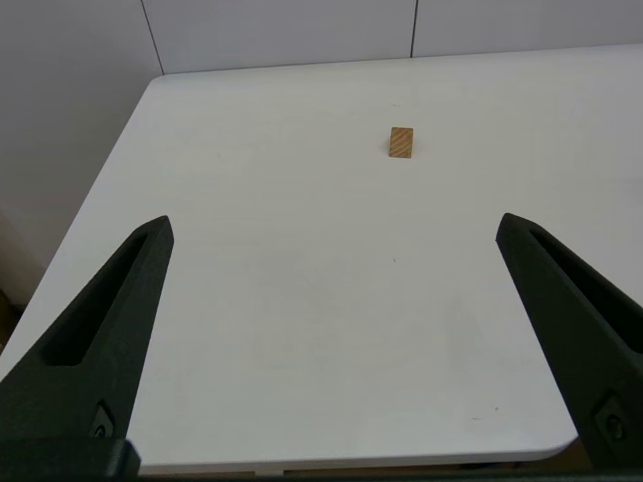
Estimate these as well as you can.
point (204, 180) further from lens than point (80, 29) Nope
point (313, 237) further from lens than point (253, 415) Yep
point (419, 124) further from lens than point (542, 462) Yep
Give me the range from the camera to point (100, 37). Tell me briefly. It's roughly 65.3 cm from the lens.
